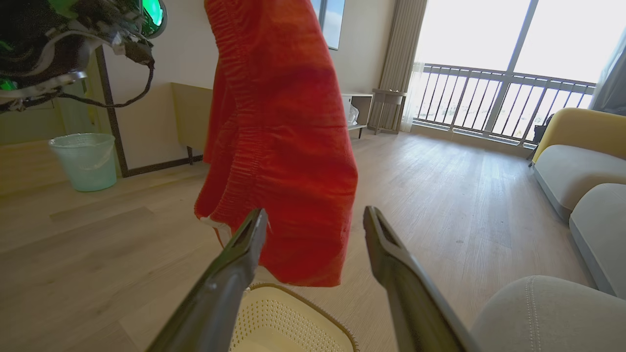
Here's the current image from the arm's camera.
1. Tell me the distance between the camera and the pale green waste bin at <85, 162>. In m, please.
1.15 m
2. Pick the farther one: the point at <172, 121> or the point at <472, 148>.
the point at <472, 148>
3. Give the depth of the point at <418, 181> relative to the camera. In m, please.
1.75 m
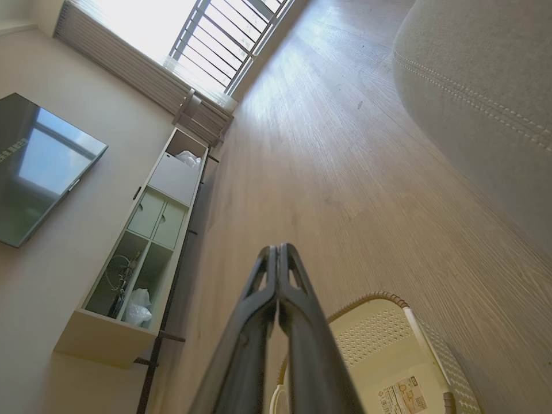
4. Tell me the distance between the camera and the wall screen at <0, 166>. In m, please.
1.56 m
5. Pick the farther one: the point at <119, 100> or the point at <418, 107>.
the point at <119, 100>
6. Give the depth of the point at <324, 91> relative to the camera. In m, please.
1.45 m
